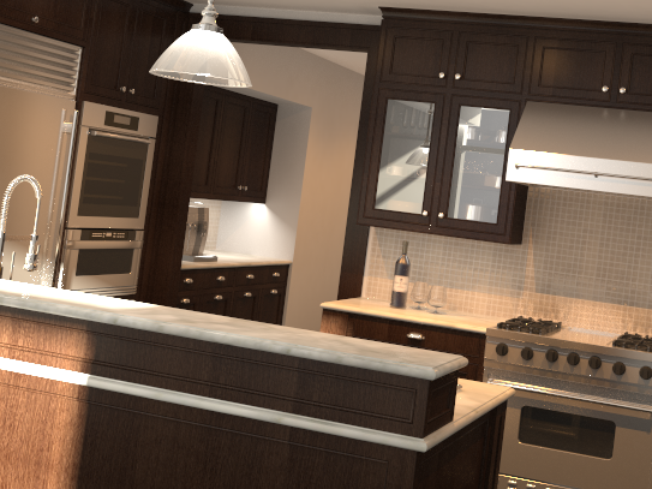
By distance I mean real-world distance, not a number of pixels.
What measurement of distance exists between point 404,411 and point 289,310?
19.7 ft

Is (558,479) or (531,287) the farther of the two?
(531,287)

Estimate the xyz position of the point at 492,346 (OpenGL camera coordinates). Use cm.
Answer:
(85, -52, -539)

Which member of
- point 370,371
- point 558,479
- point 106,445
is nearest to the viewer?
point 370,371

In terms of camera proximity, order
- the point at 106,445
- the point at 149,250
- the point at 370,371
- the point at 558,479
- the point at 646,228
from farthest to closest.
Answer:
1. the point at 149,250
2. the point at 646,228
3. the point at 558,479
4. the point at 106,445
5. the point at 370,371

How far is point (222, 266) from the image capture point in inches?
300

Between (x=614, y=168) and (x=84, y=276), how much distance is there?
3007 mm

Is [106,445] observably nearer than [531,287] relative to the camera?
Yes

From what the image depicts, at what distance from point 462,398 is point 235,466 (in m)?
0.80

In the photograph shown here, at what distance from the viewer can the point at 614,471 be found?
519cm

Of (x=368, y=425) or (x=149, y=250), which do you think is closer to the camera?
(x=368, y=425)

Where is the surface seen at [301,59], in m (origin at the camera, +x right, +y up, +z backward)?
(-0.19, 1.46, -8.34)

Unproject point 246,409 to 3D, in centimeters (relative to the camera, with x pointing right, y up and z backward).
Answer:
(-21, -44, -294)

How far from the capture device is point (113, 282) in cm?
644

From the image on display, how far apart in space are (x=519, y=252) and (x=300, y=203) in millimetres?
3030

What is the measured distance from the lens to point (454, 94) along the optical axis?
583 centimetres

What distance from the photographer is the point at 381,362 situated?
2794mm

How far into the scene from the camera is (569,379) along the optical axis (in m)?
5.25

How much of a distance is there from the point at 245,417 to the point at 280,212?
19.2 feet

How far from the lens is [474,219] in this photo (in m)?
5.80

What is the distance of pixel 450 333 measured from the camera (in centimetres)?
553

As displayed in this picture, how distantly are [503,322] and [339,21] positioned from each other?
7.12 ft

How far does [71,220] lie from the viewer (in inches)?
236
